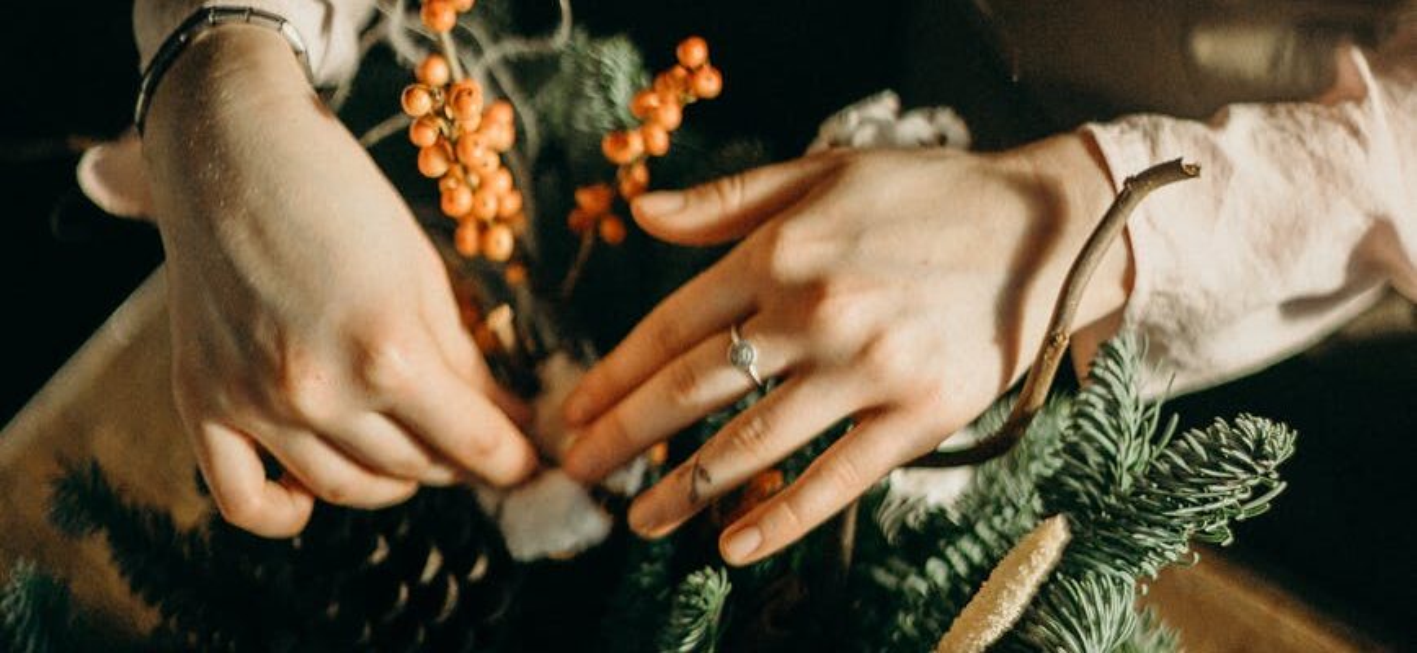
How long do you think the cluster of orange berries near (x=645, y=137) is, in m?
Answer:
0.07
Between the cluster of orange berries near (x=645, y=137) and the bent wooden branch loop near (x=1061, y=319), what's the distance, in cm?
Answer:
14
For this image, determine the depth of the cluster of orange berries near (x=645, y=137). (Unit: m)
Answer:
0.34
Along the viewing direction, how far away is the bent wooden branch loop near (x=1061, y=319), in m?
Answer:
0.27
